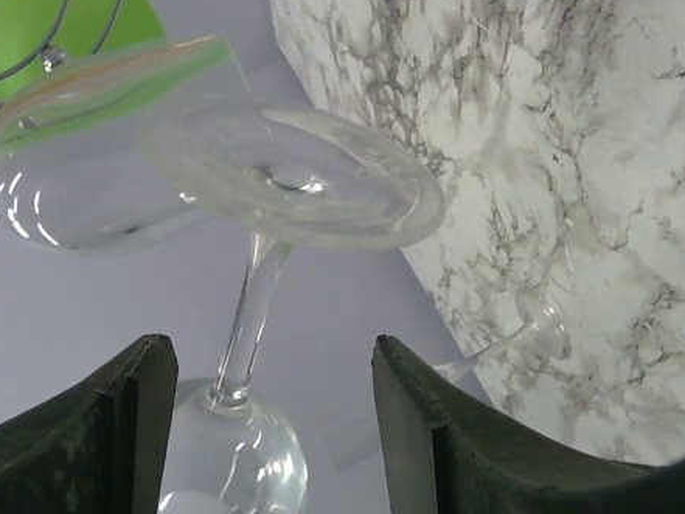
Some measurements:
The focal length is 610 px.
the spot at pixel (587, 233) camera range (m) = 0.38
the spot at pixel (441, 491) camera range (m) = 0.08
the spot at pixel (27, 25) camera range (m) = 0.32
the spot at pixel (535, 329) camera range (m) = 0.53
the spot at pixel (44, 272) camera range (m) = 0.95
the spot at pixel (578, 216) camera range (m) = 0.39
